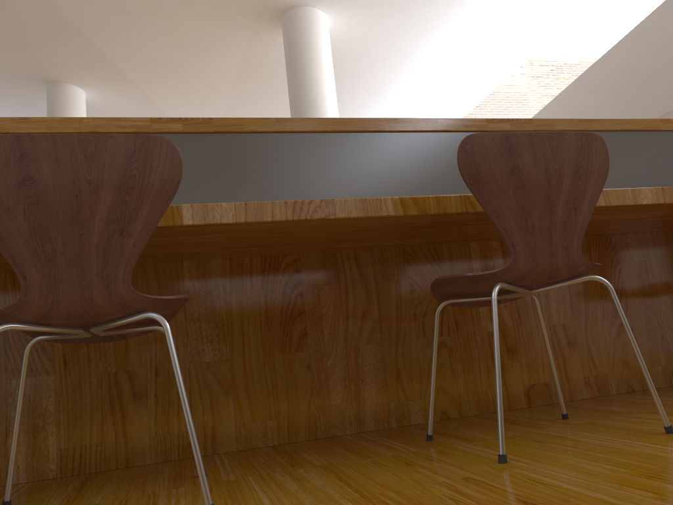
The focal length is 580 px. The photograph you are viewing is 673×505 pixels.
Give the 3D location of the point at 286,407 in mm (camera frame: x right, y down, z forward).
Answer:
(-148, 455, 1712)

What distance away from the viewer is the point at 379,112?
7295 millimetres

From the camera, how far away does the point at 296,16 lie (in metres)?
5.16

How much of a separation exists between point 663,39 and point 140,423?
3.68 m

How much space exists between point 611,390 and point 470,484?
1223 millimetres

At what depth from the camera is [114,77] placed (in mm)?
6583

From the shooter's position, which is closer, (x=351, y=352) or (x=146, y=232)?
(x=146, y=232)

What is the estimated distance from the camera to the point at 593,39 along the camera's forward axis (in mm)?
4336

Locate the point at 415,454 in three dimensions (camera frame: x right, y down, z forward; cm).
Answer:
(18, 46, 133)

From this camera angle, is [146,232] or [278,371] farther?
[278,371]

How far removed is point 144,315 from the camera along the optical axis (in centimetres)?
108

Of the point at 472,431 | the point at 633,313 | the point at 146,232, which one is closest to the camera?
the point at 146,232

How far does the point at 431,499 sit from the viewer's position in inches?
37.0

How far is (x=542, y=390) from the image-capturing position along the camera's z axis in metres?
1.93

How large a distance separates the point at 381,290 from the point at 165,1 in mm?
4356

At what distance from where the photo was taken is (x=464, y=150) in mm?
1266

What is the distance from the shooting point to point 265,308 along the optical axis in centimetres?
175

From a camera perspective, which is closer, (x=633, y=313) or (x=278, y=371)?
(x=278, y=371)

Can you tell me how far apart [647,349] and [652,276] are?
0.27m

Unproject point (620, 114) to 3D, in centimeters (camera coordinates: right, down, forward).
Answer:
(193, -94, 396)

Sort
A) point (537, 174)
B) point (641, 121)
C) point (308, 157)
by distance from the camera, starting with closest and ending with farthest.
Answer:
1. point (537, 174)
2. point (308, 157)
3. point (641, 121)

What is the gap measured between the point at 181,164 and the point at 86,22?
523 cm

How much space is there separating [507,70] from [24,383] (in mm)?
5164
